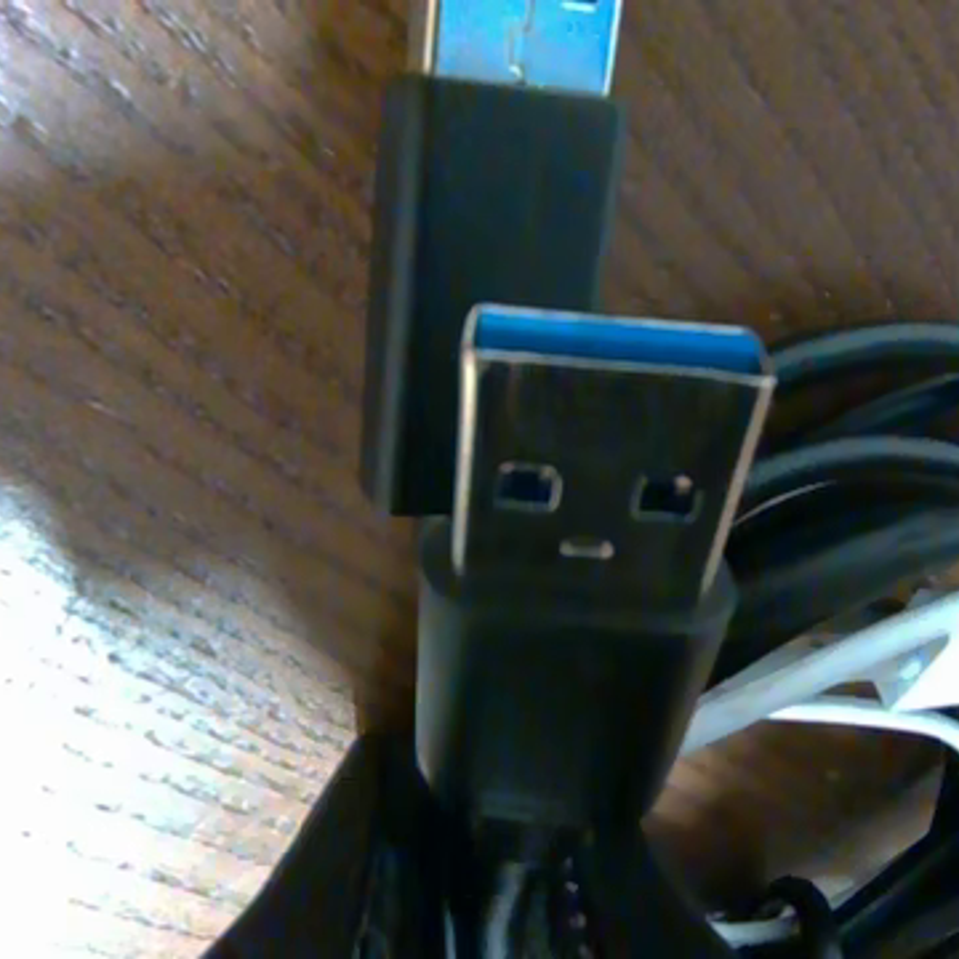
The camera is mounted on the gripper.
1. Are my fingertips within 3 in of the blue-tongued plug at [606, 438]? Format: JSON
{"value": true}
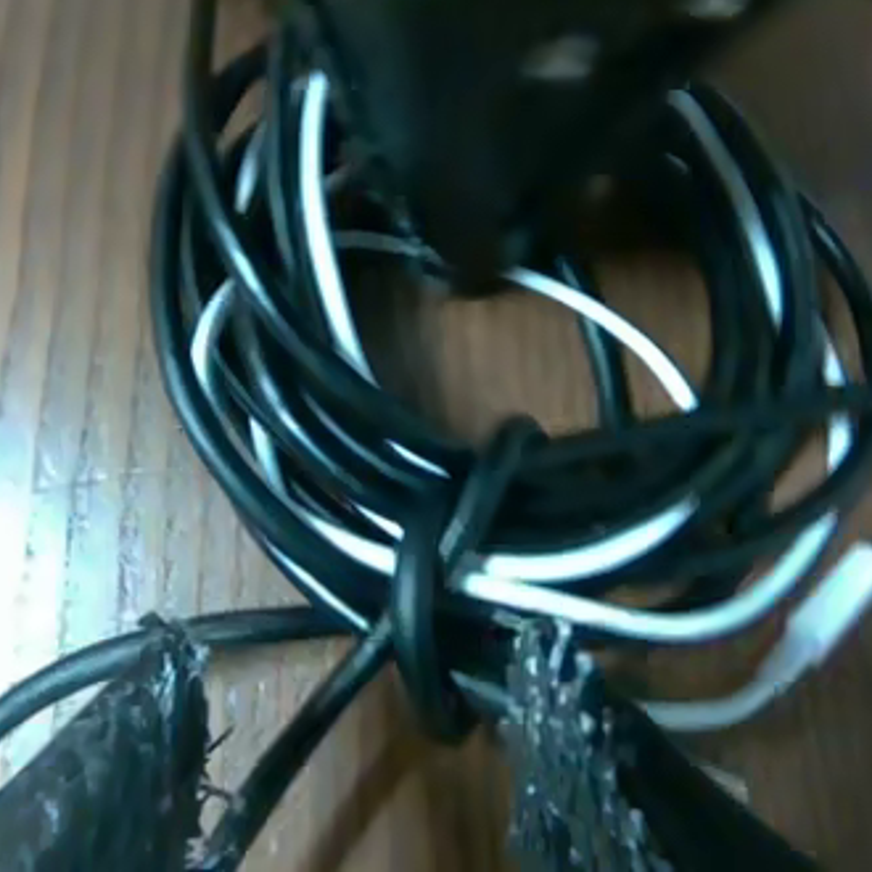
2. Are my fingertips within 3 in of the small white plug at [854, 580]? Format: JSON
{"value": false}
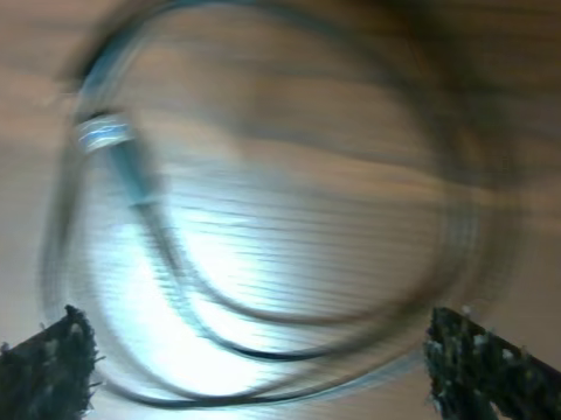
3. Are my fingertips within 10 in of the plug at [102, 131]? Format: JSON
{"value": true}
